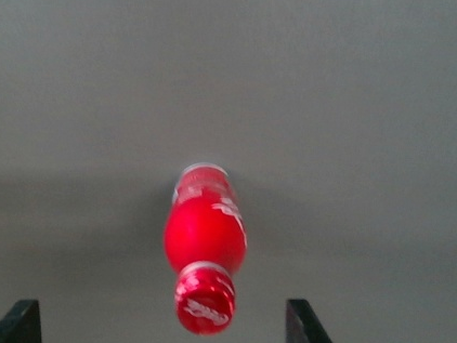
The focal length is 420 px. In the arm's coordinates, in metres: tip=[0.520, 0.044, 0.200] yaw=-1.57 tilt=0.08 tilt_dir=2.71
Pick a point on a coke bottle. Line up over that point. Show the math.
Coke bottle: pixel (205, 236)
Going straight down, the gripper lands at: (170, 239)
Offset right in the image ~ 0.018 m
Offset up in the image ~ 0.006 m
Image right, in the arm's axes = (cos(yaw), sin(yaw)) = (cos(-1.57), sin(-1.57)) = (0.001, -1.000)
Image up, in the arm's axes = (-sin(yaw), cos(yaw)) = (1.000, 0.001)
Move = offset right * image right + offset up * image up = 0.018 * (0.001, -1.000) + 0.006 * (1.000, 0.001) = (0.006, -0.018) m
Target = tip + move = (0.520, 0.044) + (0.006, -0.018) = (0.526, 0.026) m
Length of the move = sqrt(0.006**2 + (-0.018)**2) = 0.019 m
Lined up before moving (within 0.02 m)? 0.019 < 0.02, so yes
